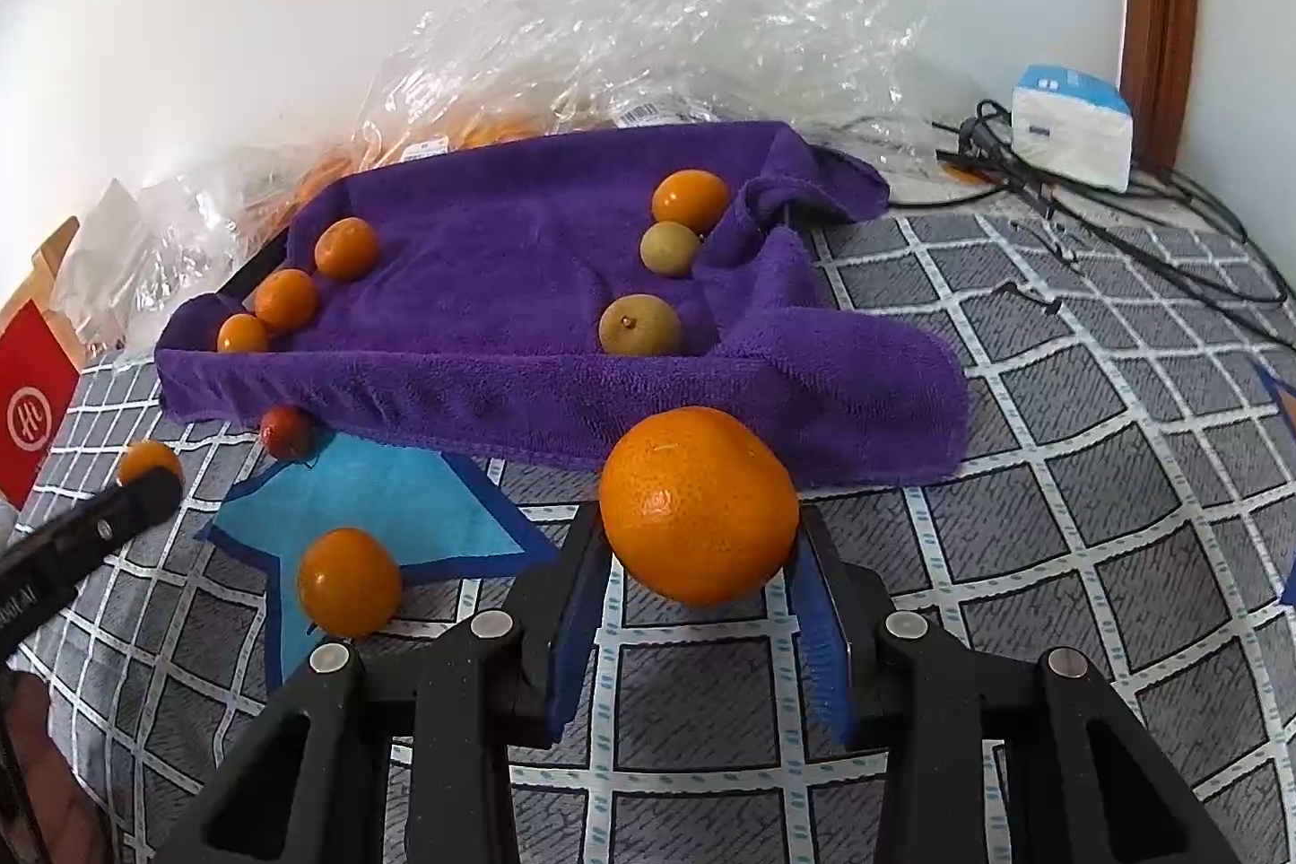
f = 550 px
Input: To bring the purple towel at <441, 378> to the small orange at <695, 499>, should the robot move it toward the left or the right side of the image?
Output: right
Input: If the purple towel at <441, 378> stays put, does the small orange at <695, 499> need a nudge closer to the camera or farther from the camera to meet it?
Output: farther
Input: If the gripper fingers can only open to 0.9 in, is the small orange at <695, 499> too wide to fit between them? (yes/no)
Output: yes
